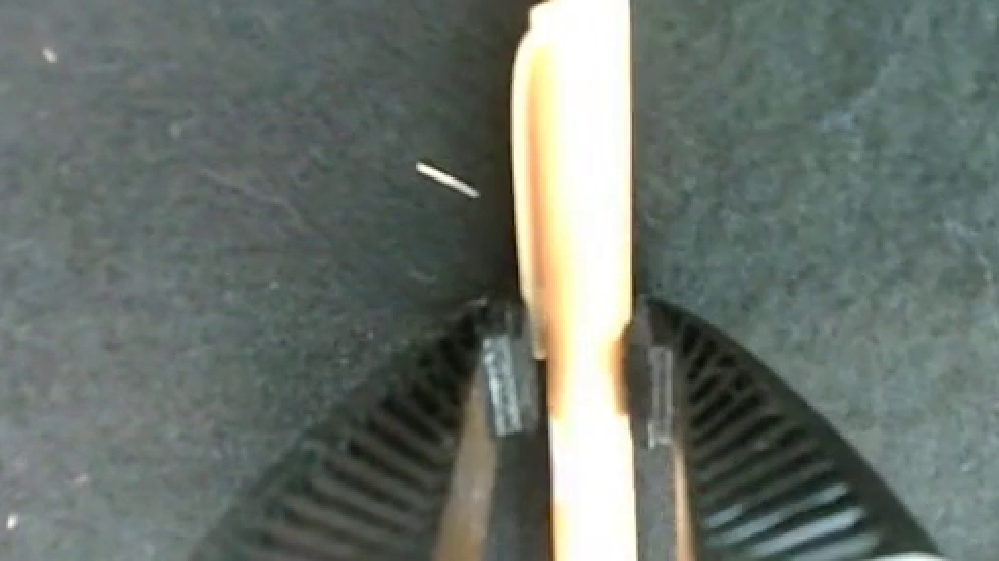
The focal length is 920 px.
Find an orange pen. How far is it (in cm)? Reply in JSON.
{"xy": [575, 135], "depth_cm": 10.3}
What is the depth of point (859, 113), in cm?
11.2
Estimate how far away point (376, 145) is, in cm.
11.2
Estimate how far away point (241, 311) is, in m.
0.120
